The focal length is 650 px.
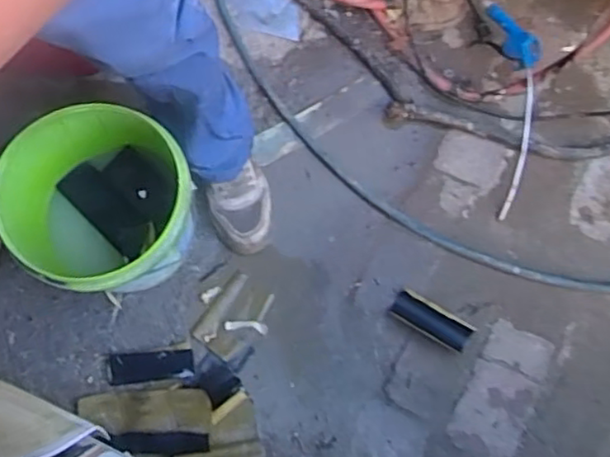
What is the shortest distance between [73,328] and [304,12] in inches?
28.02

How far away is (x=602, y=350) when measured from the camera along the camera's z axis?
3.517 ft

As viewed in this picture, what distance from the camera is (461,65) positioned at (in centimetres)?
120.1

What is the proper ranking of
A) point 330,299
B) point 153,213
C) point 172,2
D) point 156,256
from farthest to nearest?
point 330,299
point 153,213
point 156,256
point 172,2

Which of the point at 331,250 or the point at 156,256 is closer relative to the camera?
the point at 156,256

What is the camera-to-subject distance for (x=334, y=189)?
45.38 inches

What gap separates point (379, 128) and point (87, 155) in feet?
1.666

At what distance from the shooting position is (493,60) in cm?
118.6

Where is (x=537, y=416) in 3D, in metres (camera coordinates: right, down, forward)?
(0.370, 0.300, 1.045)

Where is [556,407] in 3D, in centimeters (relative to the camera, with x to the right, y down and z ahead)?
(40.1, 28.5, 104.8)

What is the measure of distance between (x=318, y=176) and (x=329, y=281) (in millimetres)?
190

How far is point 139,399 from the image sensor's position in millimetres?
1030

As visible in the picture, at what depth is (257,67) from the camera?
1.202 meters

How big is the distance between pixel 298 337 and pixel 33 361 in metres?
0.436

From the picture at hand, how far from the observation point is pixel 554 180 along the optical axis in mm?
1149

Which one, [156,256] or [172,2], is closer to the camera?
[172,2]

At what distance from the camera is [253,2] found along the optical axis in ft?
4.059

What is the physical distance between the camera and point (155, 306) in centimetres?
107.9

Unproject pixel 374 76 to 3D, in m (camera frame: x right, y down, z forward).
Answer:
(0.128, -0.281, 1.197)

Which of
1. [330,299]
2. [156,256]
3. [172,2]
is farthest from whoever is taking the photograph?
[330,299]

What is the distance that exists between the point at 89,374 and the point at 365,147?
0.610 metres

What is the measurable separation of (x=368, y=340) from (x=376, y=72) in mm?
490
